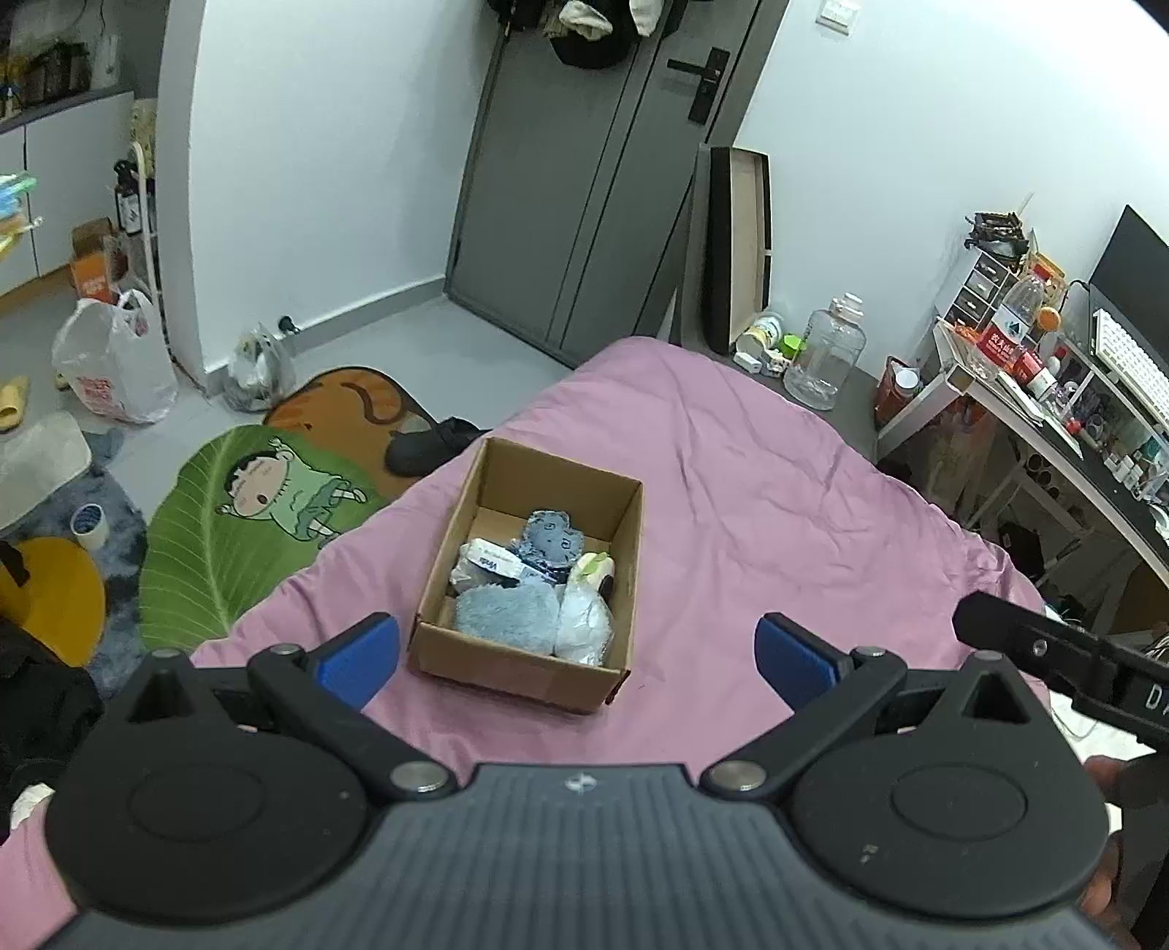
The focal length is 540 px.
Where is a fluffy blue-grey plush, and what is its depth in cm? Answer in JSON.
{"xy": [521, 614], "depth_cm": 39.1}
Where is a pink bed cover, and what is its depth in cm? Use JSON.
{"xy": [765, 512], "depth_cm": 66.2}
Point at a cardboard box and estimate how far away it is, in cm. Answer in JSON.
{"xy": [513, 479], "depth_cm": 51.9}
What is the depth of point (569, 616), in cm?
42.2
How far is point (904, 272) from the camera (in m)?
1.032
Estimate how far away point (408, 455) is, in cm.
115.5
